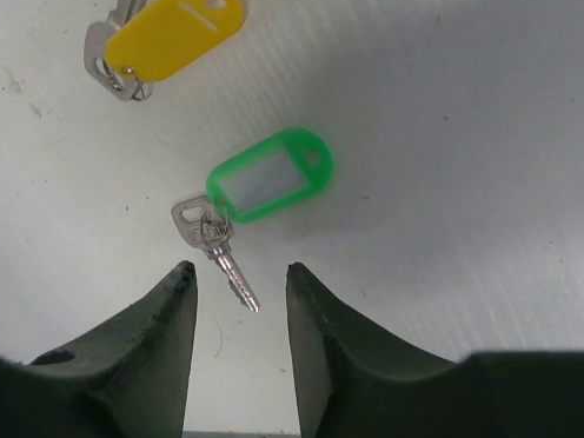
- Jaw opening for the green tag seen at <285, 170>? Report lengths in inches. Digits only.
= 0.9
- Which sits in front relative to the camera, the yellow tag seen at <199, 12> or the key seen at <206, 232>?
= yellow tag
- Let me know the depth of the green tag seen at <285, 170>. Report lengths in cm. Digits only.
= 14.4
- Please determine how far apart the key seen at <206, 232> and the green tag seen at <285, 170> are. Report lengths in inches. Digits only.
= 1.9
